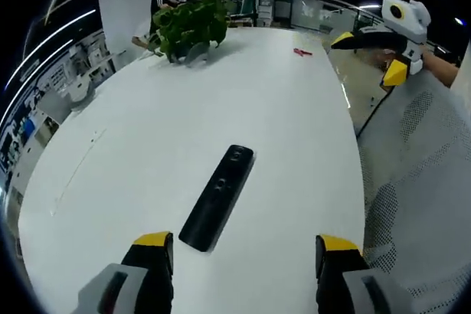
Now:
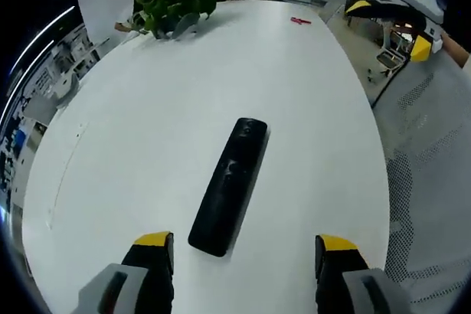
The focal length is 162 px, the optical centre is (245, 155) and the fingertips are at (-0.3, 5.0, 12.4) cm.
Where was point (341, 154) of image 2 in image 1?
[318, 176]
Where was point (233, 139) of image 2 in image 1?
[224, 161]
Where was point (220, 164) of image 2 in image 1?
[212, 180]
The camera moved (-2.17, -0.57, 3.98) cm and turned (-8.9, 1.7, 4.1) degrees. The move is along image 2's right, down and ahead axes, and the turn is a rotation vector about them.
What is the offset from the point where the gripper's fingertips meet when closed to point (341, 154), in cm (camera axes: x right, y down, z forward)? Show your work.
Same point in image 1: (318, 176)
Lens distortion: too large to triangulate
Depth by eye ~ 17.8 cm
Right of the camera ~ 12.0 cm
Down from the camera ~ -0.1 cm
Offset = (right, down, depth) - fingertips = (12.0, -0.1, 17.8) - (-0.3, 5.0, 12.4) = (12.3, -5.1, 5.4) cm
Between the fingers? no
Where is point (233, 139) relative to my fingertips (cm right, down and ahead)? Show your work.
Same point in image 1: (224, 161)
Lens distortion: small
With the camera's turn undone = (224, 161) rotated by (8.9, -1.7, -4.1) degrees = (219, 137)
Parallax in x = 219 - 233 = -14 px
Pixels from centre = 219 - 245 = -26 px
Depth = (focal length * move right - pixels from centre * move ahead) / parallax = (162 * (-2.17) - (-26) * 3.98) / (-14) = (-351.54 - (-103.48)) / (-14) = -248.06 / (-14) = 17.7 cm
Right of the camera = (x - centre x) * depth / focal length = (233 - 245) * 17.7 / 162 = -1.3 cm
Down from the camera = (y - centre y) * depth / focal length = (139 - 155) * 17.7 / 162 = -1.7 cm
Offset = (right, down, depth) - fingertips = (-1.3, -1.7, 17.7) - (-0.3, 5.0, 12.4) = (-1.0, -6.7, 5.3) cm
Between the fingers? no
